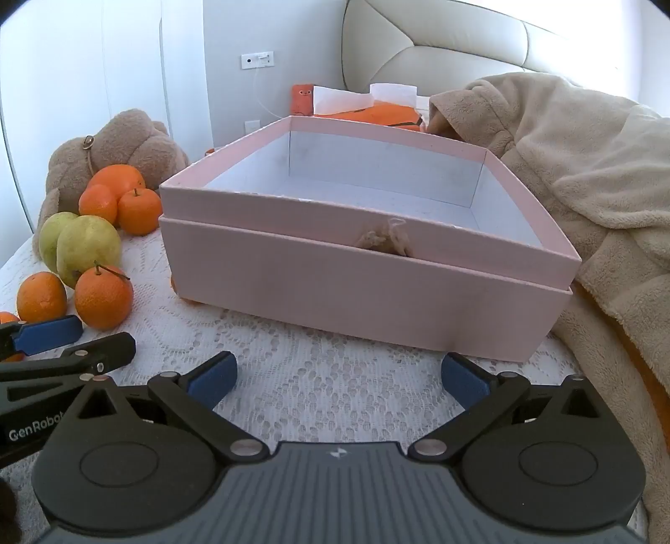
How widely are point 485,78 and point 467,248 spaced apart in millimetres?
279

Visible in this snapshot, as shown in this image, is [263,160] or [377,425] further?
[263,160]

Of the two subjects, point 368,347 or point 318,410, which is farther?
point 368,347

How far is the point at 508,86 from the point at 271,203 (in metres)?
0.29

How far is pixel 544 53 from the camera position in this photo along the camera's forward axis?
40.70 inches

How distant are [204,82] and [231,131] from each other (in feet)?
1.09

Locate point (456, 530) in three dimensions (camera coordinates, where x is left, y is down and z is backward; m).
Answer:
(-0.018, 0.038, -0.034)

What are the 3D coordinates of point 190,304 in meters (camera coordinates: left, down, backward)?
(0.096, 0.014, -0.184)

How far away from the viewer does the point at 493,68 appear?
1.12m

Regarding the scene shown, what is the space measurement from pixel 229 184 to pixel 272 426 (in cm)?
13.8

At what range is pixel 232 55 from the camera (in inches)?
48.05

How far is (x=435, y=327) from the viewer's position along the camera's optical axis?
0.423ft

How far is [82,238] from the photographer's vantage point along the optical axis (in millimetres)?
165

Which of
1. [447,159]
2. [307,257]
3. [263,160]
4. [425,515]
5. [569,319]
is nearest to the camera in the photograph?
[425,515]

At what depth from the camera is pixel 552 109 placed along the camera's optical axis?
0.643 ft

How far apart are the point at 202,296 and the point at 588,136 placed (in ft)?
0.97

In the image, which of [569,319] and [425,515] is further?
[569,319]

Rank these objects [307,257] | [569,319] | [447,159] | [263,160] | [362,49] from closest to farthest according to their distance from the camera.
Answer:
[307,257]
[569,319]
[263,160]
[447,159]
[362,49]

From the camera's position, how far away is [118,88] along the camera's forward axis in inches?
25.53

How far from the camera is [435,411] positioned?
0.13 metres

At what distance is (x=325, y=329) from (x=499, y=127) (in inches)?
10.22

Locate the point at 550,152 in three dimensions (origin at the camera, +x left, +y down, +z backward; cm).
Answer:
(-16.8, -10.4, -19.2)

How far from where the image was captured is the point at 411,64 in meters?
1.13
